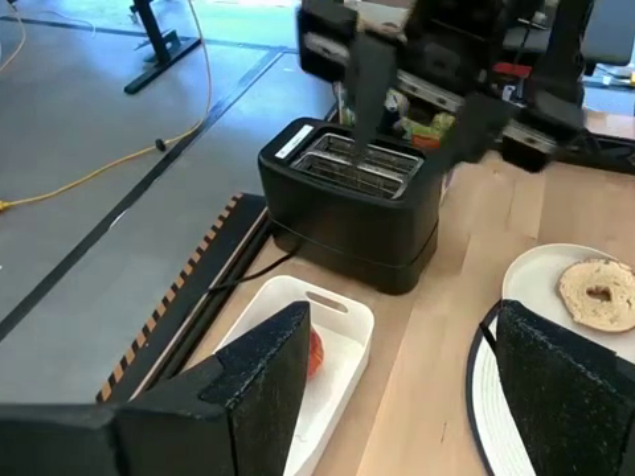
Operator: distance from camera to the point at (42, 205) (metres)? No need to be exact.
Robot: ~2.12 metres
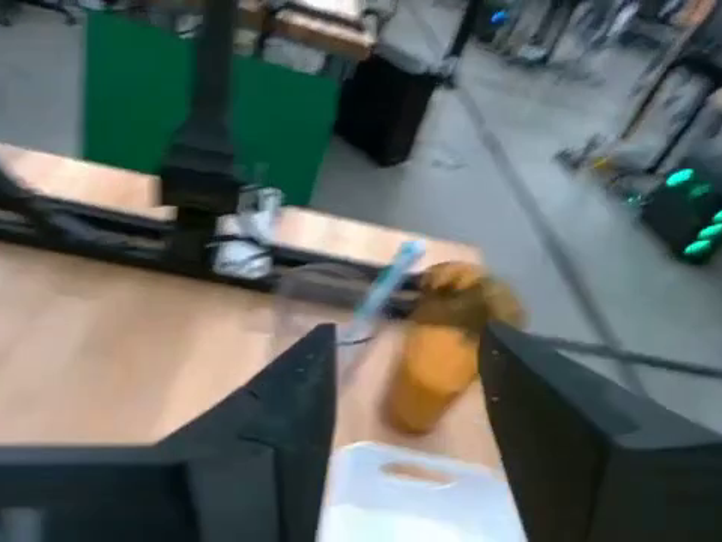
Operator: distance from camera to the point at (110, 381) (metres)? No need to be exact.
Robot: ~0.43 metres
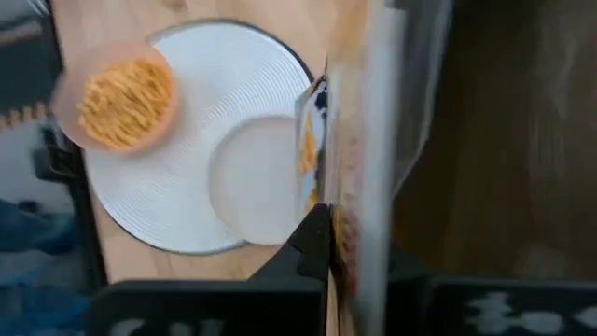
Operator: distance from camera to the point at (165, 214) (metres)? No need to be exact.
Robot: ~0.45 metres
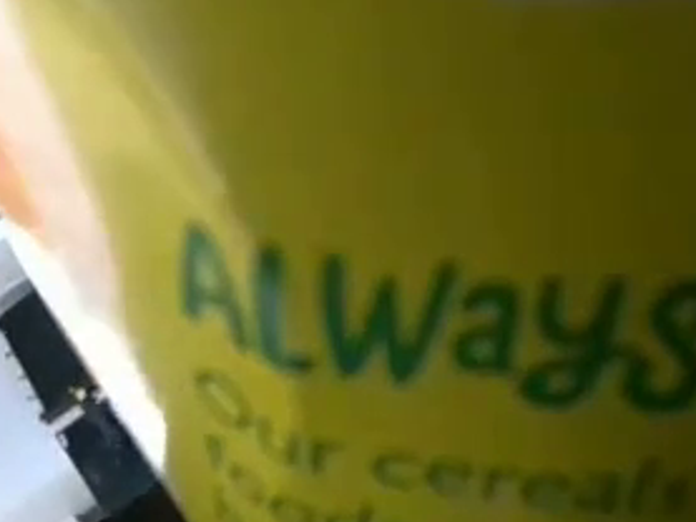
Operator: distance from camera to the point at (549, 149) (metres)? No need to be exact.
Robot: ~0.05 metres
